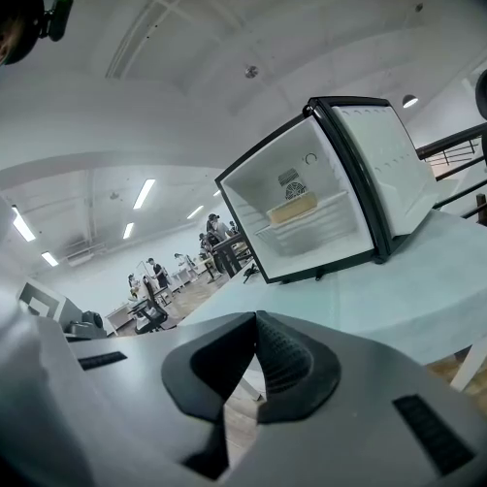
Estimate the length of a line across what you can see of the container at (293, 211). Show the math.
Actual span ≈ 14.8 cm
Edge pixels: (271, 220), (315, 197)
Span in pixels = √((315 - 271)² + (220 - 197)²) = 50 px
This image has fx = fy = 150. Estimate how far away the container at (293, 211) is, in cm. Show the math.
Distance = focal length × actual span / span in pixels = 150 × 14.8 / 50 = 44.4 cm
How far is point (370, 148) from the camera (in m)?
0.28
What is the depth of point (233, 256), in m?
1.53
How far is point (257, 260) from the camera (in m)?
0.54
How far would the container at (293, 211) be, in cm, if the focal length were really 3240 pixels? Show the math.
Distance = focal length × actual span / span in pixels = 3240 × 14.8 / 50 = 959.0 cm
